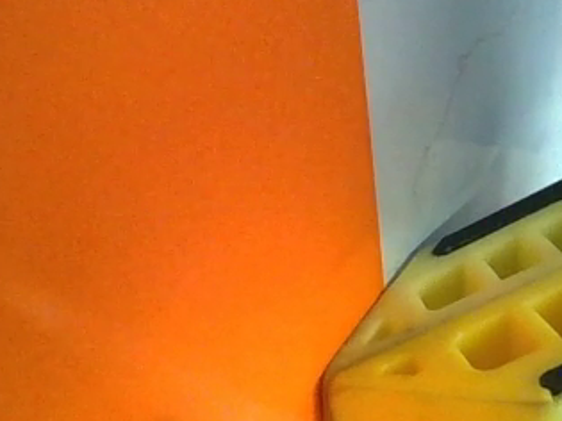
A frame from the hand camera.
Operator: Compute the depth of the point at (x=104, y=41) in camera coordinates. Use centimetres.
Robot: 7cm
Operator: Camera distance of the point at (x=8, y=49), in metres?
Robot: 0.06m
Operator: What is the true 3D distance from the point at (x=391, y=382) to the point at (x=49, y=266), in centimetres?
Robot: 6cm
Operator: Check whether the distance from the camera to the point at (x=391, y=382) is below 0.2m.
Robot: yes
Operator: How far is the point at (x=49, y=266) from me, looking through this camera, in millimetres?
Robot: 70mm
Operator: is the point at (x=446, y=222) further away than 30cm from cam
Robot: no
